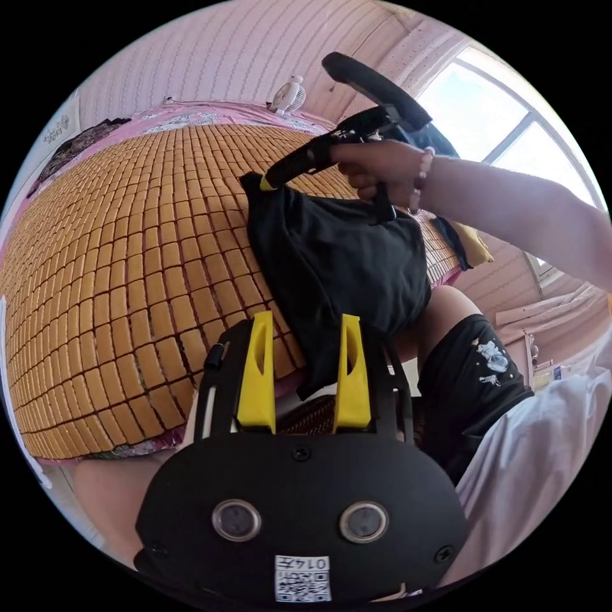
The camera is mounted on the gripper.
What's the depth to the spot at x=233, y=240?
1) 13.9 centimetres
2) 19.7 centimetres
2) 19.7 centimetres
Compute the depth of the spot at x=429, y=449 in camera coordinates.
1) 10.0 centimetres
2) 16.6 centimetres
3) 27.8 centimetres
2) 16.6 centimetres
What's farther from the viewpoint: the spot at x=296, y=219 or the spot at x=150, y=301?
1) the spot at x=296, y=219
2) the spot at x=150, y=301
1) the spot at x=296, y=219
